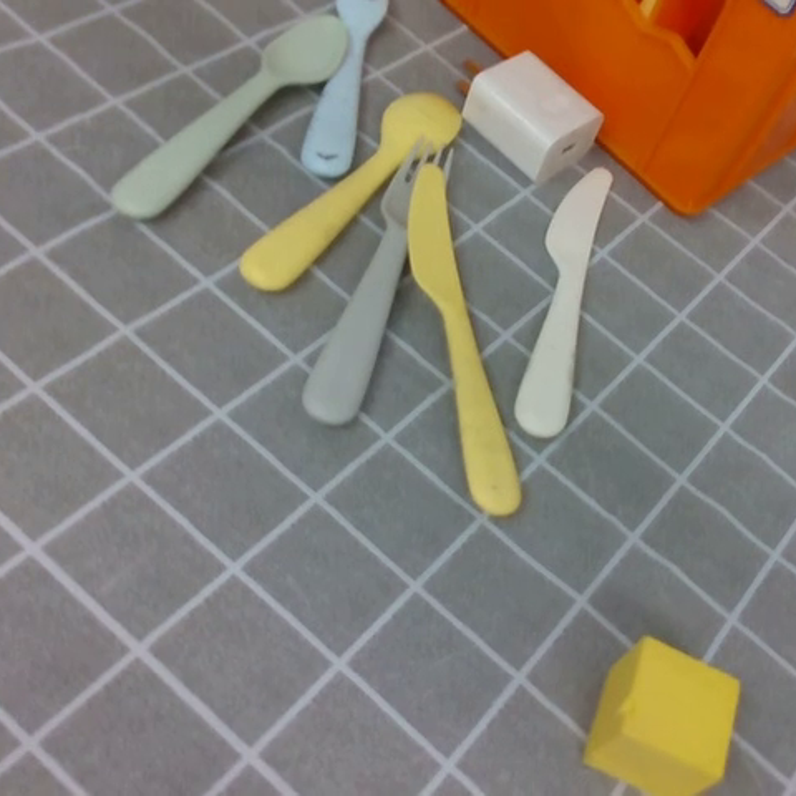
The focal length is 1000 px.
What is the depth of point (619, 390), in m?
0.443
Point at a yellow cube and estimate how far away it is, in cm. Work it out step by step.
Position in the image: (662, 723)
Opposite edges: (599, 699), (729, 742)
Size in pixels = sqrt((729 - 599)^2 + (742 - 699)^2) = 137 px
Real size ≈ 4.7 cm
Distance from the camera = focal length * real size / size in pixels = 1000 * 4.7 / 137 = 34.3 cm
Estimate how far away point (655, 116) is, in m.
0.500
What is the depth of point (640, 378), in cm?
45.0
